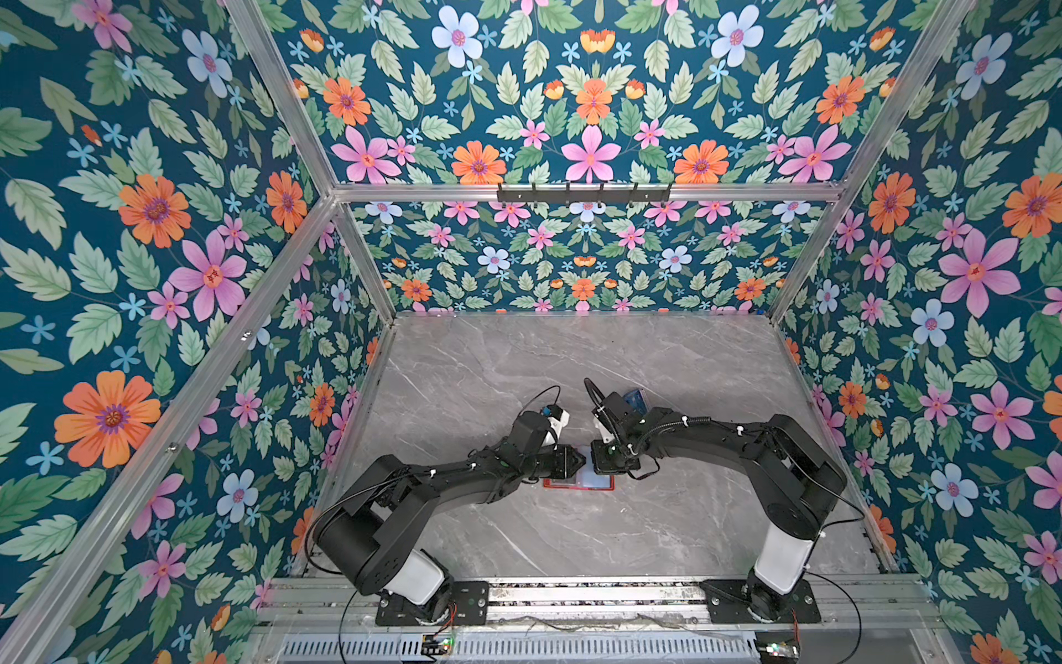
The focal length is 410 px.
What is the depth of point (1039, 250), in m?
0.578
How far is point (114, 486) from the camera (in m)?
0.506
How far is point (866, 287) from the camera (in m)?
0.907
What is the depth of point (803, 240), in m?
1.063
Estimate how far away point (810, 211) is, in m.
1.002
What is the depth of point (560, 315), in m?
1.254
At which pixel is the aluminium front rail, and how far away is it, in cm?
(285, 609), 77.6 cm
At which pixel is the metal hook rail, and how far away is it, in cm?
(635, 196), 93.2 cm
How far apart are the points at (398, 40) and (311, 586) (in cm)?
104.4
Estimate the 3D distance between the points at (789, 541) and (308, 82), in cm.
114.5
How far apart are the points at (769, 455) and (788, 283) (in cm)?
83.7
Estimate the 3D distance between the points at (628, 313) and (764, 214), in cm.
44.6
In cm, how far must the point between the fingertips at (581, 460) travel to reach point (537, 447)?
18.7
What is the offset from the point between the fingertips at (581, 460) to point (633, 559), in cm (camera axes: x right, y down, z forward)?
10.1, 17.8, -7.3
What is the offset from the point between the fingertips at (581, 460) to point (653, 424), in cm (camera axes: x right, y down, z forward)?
11.1, -11.7, -20.6
